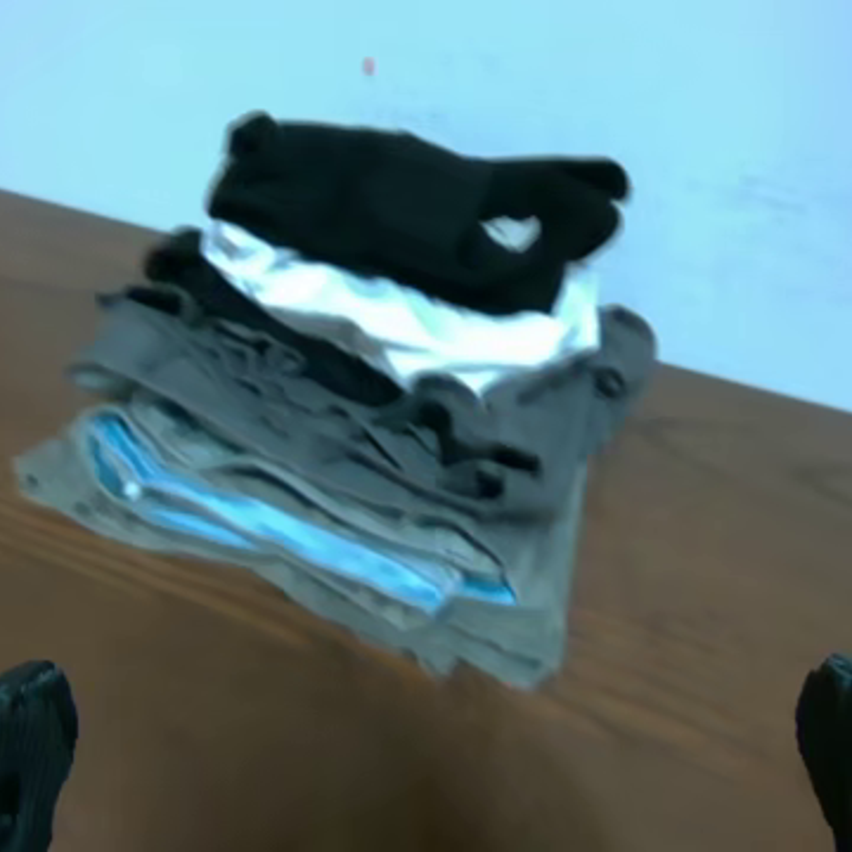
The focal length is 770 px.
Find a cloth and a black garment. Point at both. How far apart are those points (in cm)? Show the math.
Cloth: pixel (417, 334), depth ≈ 38.0 cm
Black garment: pixel (349, 192), depth ≈ 40.4 cm
Offset in the image plane ≈ 8.6 cm
Depth offset = 40.4 − 38.0 = 2.4 cm
Distance = √(offset in the image plane² + depth offset²) = √(8.6² + 2.4²) = 8.9 cm
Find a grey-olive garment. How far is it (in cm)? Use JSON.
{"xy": [479, 457], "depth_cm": 34.4}
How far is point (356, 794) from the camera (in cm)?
29.9
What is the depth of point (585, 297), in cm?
42.3
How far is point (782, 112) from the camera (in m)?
0.503
